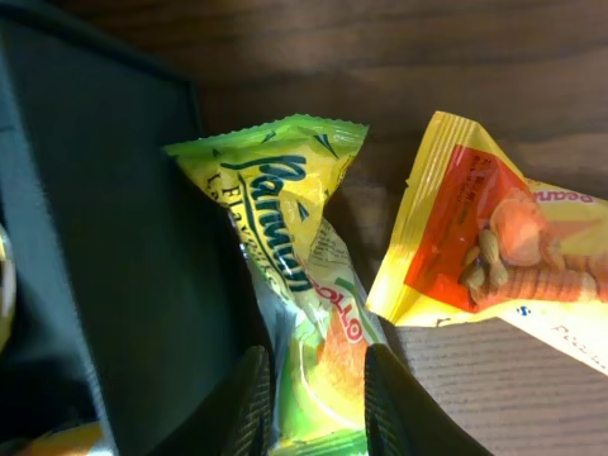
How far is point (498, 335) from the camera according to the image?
0.146 metres

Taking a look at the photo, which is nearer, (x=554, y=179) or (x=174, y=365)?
(x=174, y=365)

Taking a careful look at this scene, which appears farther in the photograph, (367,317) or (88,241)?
(367,317)

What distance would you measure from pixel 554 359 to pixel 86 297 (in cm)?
15.1

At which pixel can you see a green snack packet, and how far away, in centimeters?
(289, 217), 11.4 centimeters

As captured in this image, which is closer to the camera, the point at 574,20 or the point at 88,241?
the point at 88,241

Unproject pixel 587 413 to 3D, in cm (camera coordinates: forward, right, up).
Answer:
(14.7, 10.3, -6.8)

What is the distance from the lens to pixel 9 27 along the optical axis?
0.069 m

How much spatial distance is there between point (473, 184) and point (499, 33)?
5.4 cm

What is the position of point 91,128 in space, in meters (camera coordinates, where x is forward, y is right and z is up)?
(0.087, -0.044, 0.021)

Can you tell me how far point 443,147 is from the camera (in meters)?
0.119

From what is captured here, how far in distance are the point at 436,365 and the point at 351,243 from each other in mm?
55

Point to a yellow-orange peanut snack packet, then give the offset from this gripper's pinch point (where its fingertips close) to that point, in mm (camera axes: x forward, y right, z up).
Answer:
(544, 279), offset (18, 65, 20)

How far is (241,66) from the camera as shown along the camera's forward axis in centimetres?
14.3

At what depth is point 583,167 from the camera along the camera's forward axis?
13.4 cm

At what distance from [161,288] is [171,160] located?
3.9 centimetres

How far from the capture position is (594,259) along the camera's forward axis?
11.4cm

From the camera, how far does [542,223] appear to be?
0.378ft

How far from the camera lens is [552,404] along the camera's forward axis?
14.8 cm
